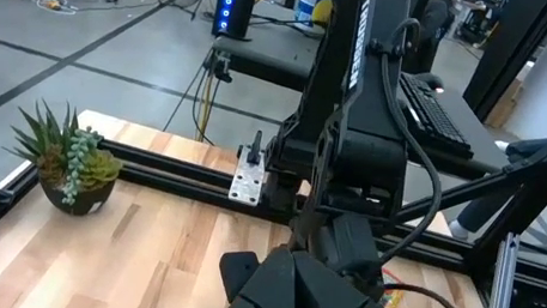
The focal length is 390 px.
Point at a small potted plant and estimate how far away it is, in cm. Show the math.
Position in the image: (78, 167)
Edge pixels: (39, 176), (93, 130)
Apparent size = √((93 - 39)² + (176 - 130)²) = 71 px
Physical size ≈ 9.1 cm
Depth = focal length · physical size / apparent size = 390 · 9.1 / 71 = 50.0 cm
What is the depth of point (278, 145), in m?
0.578
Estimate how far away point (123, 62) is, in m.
3.038
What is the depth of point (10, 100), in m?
2.265
